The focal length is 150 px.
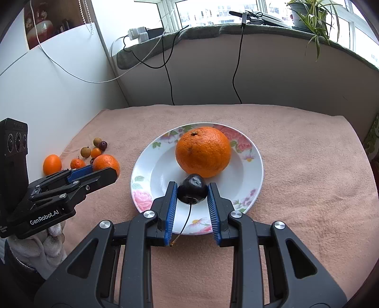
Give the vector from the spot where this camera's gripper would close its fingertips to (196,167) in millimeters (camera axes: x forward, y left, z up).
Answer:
(41, -6, 16)

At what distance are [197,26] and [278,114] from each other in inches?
13.36

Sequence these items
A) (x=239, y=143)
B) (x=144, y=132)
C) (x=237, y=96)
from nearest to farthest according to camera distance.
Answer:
(x=239, y=143)
(x=144, y=132)
(x=237, y=96)

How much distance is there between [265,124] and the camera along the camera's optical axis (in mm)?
255

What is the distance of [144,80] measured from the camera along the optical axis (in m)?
0.499

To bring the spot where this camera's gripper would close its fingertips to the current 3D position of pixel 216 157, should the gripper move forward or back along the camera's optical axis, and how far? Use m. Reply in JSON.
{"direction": "forward", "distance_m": 0.038}

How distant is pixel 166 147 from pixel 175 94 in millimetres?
326

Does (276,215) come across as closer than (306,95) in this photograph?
Yes

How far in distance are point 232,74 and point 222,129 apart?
25.8 cm

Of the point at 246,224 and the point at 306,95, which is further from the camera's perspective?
the point at 306,95

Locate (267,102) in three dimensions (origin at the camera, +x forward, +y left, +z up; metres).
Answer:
(0.405, -0.249, 0.153)

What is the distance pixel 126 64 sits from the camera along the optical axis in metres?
0.463

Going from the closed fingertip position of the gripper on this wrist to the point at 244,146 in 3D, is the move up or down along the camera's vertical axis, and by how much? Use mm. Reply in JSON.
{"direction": "up", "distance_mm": 41}

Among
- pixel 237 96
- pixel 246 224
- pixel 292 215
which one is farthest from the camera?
pixel 237 96

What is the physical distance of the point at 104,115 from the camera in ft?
1.513

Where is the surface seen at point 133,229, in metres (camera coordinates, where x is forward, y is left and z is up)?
(0.064, 0.030, -0.042)

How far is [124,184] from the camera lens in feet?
0.751

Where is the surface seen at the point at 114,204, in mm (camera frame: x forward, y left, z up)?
(200, 122, -89)

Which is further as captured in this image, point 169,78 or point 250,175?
point 169,78

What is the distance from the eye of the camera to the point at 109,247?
5.3cm

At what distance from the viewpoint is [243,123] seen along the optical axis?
0.883 feet

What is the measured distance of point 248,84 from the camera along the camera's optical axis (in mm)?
390

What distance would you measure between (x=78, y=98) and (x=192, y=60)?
420 millimetres

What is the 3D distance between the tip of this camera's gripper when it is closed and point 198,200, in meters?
0.018

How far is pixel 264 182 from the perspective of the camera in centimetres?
17.9

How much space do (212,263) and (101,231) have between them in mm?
125

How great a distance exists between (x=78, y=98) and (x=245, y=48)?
1.872 ft
